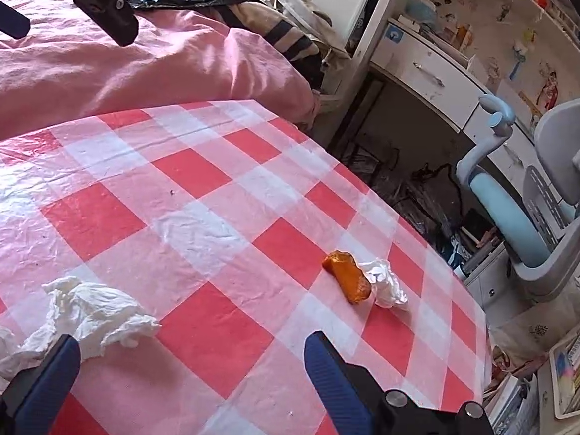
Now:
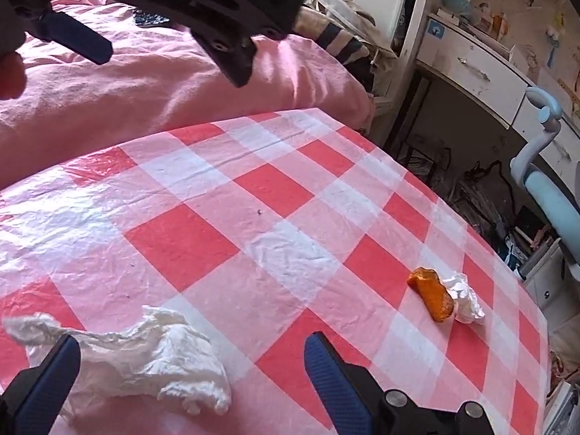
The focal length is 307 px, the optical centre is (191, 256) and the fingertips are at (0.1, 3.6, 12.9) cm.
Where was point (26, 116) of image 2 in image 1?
out of view
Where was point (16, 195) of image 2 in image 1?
out of view
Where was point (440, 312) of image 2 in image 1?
[355, 294]
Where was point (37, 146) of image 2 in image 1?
out of view
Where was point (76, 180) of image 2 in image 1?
[5, 159]
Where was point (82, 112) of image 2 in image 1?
[19, 95]
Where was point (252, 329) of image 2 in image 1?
[150, 297]
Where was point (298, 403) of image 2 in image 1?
[191, 369]
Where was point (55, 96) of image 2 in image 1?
out of view
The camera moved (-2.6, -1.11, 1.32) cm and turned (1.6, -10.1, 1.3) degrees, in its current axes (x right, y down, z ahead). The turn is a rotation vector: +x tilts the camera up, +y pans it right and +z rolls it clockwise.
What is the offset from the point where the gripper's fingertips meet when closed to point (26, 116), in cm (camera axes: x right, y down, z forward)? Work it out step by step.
In image 1: out of view, so can't triangulate
Depth by eye ≈ 22.6 cm
Right of the camera ≈ -14.9 cm
Down from the camera ≈ -12.6 cm
From the fingertips = (right, down, depth) - fingertips = (-14.9, -12.6, 22.6) - (0.1, 3.6, 12.9) = (-15.0, -16.2, 9.7) cm
Between the fingers? no
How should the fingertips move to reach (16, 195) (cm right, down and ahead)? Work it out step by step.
In image 1: out of view, so can't triangulate
Depth by eye ≈ 20.6 cm
Right of the camera ≈ -13.6 cm
Down from the camera ≈ -4.7 cm
From the fingertips = (right, down, depth) - fingertips = (-13.6, -4.7, 20.6) - (0.1, 3.6, 12.9) = (-13.7, -8.3, 7.7) cm
Between the fingers? no
